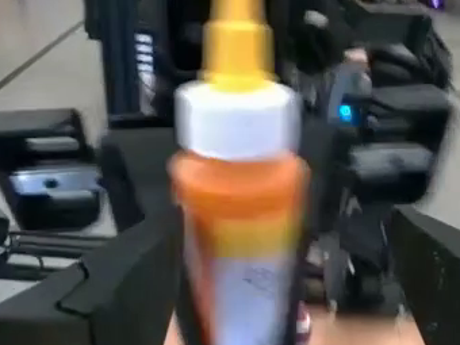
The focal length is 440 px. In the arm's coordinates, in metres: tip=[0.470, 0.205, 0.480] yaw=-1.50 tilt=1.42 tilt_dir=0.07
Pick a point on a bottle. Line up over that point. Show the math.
Bottle: at (237, 209)
Going straight down, the gripper lands at: (281, 322)
Error right in the picture ≈ -0.014 m
Error up in the picture ≈ 0.003 m
Picture right, in the arm's axes = (cos(yaw), sin(yaw)) = (cos(-1.50), sin(-1.50)) = (0.071, -0.997)
Picture up, in the arm's axes = (-sin(yaw), cos(yaw)) = (0.997, 0.071)
Move = error right · picture right + error up · picture up = -0.014 · (0.071, -0.997) + 0.003 · (0.997, 0.071) = (0.002, 0.014) m
Target = tip + move = (0.470, 0.205) + (0.002, 0.014) = (0.472, 0.219) m
Distance to move = √(0.002² + 0.014²) = 0.014 m
Lined up already (within 0.02 m)? 0.014 < 0.02, so yes
